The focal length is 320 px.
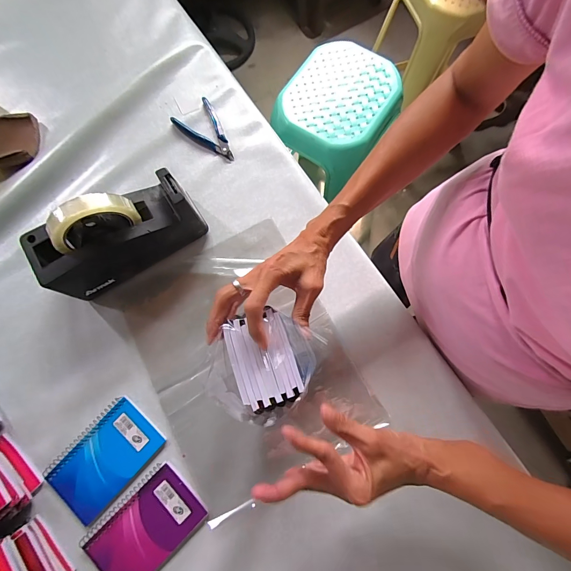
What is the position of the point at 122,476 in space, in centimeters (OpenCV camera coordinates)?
(-20.6, 24.1, 40.0)

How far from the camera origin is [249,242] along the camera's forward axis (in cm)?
47.6

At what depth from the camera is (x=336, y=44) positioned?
0.858 meters

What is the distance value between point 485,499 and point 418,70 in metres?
1.186

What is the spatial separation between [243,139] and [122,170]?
0.663 ft

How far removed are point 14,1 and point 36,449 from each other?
2.638 feet

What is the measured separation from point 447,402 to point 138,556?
0.427 m

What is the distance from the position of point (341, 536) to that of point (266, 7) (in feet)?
7.311

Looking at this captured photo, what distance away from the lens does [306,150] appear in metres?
0.831

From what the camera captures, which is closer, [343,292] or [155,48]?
[343,292]

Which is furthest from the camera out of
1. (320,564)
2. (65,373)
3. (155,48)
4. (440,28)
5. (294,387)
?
(440,28)

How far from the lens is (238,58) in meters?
1.655

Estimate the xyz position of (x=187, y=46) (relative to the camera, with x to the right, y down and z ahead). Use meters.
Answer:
(-0.176, -0.427, 0.567)

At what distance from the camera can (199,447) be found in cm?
41.5

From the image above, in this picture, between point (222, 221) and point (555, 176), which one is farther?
point (222, 221)

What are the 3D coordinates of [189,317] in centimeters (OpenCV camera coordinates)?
(-13.5, 4.6, 44.8)

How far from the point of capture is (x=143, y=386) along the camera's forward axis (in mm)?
426

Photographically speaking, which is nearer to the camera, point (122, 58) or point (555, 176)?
point (555, 176)

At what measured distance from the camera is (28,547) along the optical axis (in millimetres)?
364

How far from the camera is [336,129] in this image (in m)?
0.807

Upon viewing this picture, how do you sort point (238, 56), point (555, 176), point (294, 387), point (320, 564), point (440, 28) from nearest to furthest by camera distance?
point (555, 176) < point (294, 387) < point (320, 564) < point (440, 28) < point (238, 56)

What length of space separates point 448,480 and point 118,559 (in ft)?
1.290

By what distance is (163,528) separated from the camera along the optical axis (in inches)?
15.24
